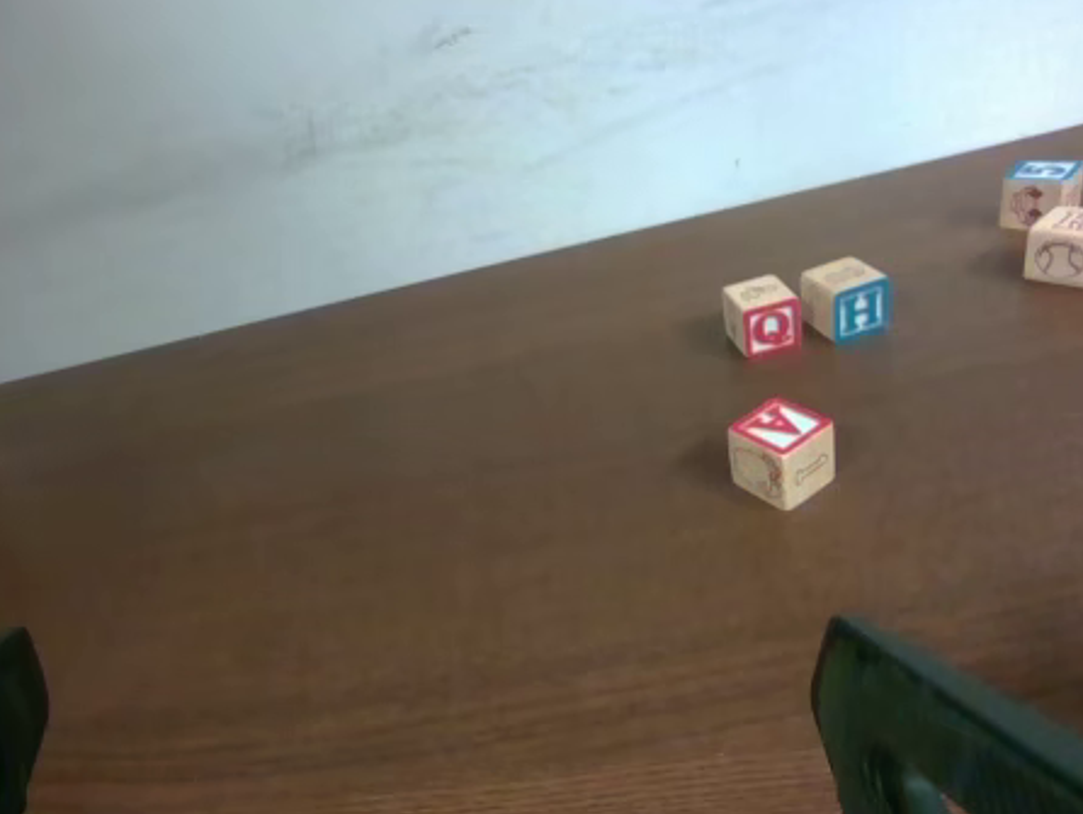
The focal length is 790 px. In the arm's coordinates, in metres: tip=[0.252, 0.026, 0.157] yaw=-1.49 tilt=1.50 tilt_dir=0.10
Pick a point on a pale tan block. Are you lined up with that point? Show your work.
Pale tan block: at (1076, 239)
Going straight down, the gripper lands: below the image
Offset right in the image ~ 0.293 m
Offset up in the image ~ 0.304 m
Image right, in the arm's axes = (cos(yaw), sin(yaw)) = (cos(-1.49), sin(-1.49)) = (0.081, -0.997)
Image up, in the arm's axes = (-sin(yaw), cos(yaw)) = (0.997, 0.081)
Move = offset right * image right + offset up * image up = 0.293 * (0.081, -0.997) + 0.304 * (0.997, 0.081) = (0.327, -0.267) m
New position = tip + move = (0.252, 0.026) + (0.327, -0.267) = (0.579, -0.241) m
Distance to move = sqrt(0.327**2 + (-0.267)**2) = 0.422 m
Lined up (within 0.02 m)? 0.422 >= 0.02, so no
